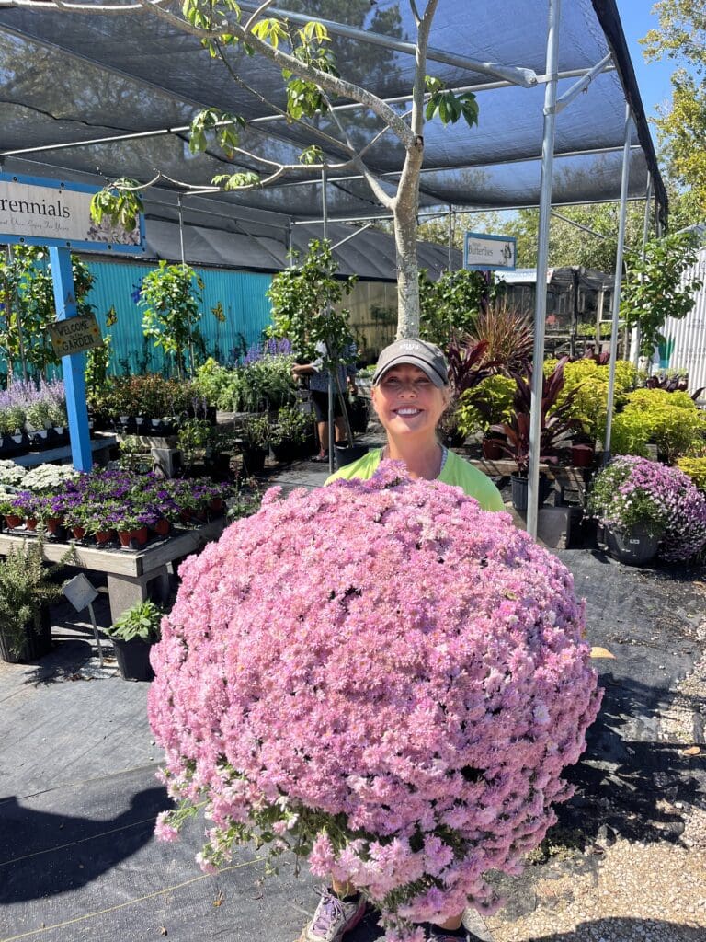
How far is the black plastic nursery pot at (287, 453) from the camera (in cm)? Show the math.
Opposite edges: (271, 452), (300, 452)
True size ~ 31.6 cm
Size in the image = 300 - 271 = 29 px
Focal length ~ 650 px
Distance from the camera = focal length * true size / size in the image = 650 * 31.6 / 29 = 708.3 cm
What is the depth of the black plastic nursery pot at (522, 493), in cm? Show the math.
Opposite edges: (525, 474), (525, 514)
True size ~ 29.8 cm
Size in the image = 514 - 474 = 40 px
Distance from the camera = focal length * true size / size in the image = 650 * 29.8 / 40 = 484.2 cm
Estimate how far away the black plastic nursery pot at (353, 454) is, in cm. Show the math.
Opposite edges: (333, 451), (368, 451)
True size ~ 35.0 cm
Size in the image = 368 - 333 = 35 px
Distance from the camera = focal length * true size / size in the image = 650 * 35.0 / 35 = 650.0 cm
